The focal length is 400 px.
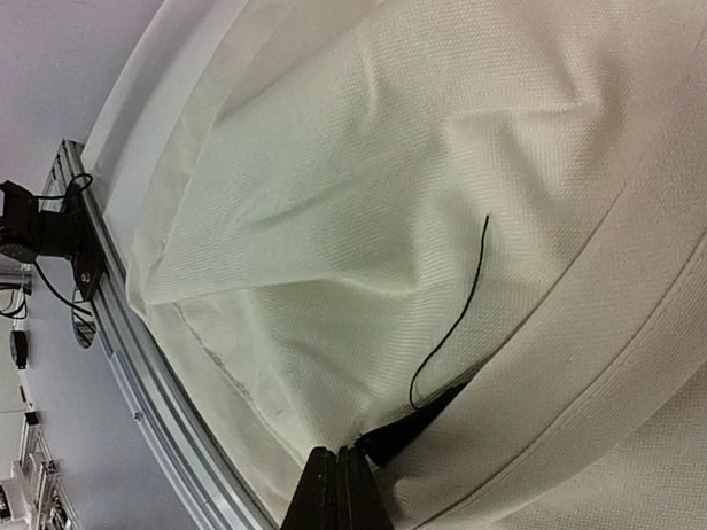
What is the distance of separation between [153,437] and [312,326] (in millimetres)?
346

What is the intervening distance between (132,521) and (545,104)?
60.4 centimetres

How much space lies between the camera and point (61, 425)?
1.714 ft

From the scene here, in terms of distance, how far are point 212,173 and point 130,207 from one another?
0.374m

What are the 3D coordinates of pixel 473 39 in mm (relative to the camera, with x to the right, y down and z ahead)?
(33, -61, 92)

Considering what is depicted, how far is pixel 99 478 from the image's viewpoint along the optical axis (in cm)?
44.5

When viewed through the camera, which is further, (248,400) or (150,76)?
(150,76)

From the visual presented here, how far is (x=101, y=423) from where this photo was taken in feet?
1.416

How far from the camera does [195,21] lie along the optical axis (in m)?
0.398

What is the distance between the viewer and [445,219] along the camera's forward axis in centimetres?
10.9

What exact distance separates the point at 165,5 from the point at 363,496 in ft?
2.096

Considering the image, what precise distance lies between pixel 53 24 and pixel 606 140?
0.652 metres

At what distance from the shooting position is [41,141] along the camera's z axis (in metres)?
0.488

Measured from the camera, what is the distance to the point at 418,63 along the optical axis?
0.319ft

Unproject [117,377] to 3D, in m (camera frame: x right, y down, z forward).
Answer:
(-0.278, 0.134, 0.398)

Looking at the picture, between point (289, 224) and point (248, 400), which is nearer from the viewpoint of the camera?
point (289, 224)

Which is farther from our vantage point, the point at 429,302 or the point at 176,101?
the point at 176,101

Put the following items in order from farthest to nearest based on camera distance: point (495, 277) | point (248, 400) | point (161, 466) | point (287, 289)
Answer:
point (161, 466) → point (248, 400) → point (287, 289) → point (495, 277)

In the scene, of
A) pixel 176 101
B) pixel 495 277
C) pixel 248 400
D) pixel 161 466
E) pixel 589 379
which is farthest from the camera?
pixel 176 101

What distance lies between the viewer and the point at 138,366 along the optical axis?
1.241ft

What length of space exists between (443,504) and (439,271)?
0.066 meters

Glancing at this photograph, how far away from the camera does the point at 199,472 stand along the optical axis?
1.062 ft

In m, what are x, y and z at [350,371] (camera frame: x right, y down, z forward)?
(-0.001, 0.033, 0.121)
